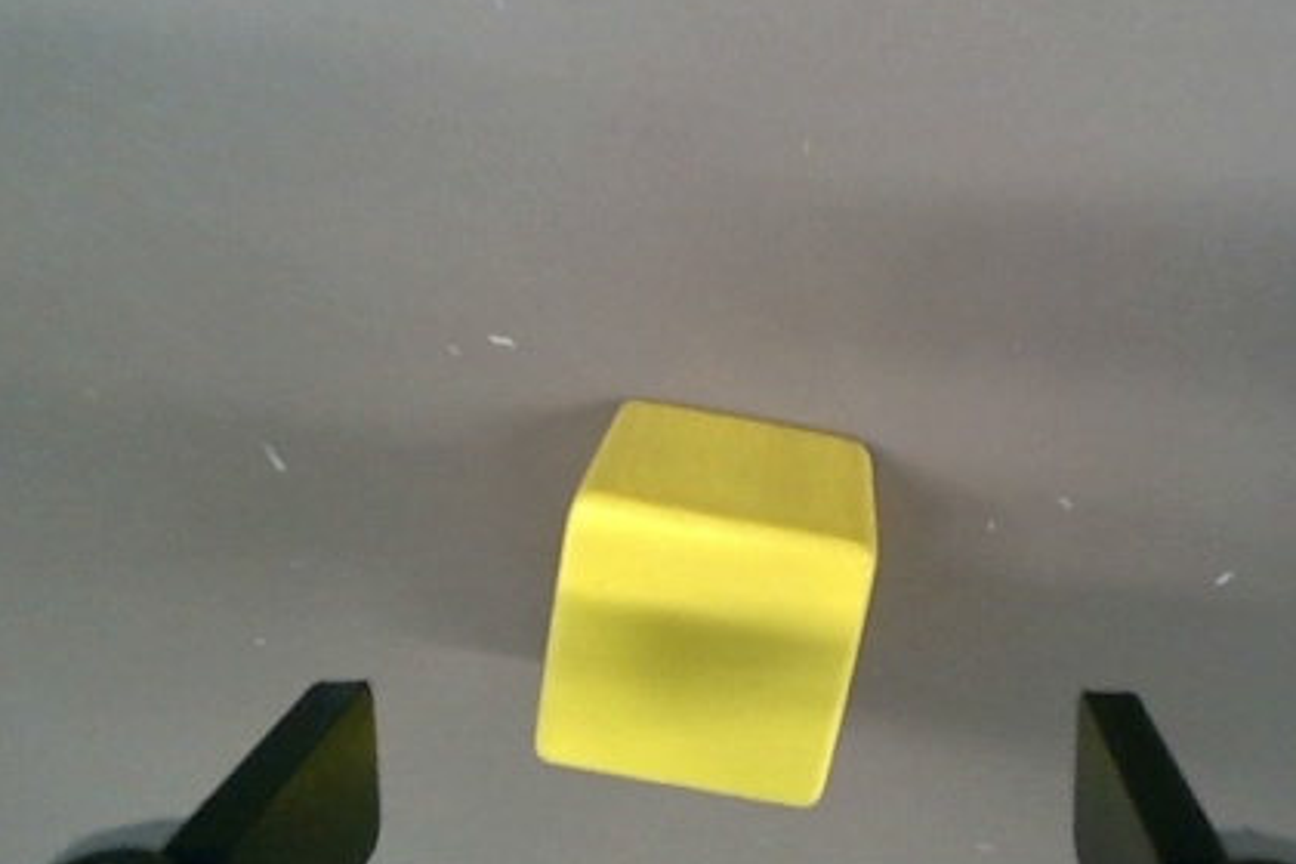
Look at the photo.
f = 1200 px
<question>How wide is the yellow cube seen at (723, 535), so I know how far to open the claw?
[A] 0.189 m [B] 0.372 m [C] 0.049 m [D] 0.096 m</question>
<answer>C</answer>
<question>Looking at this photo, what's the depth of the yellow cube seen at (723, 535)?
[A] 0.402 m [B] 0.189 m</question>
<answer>B</answer>
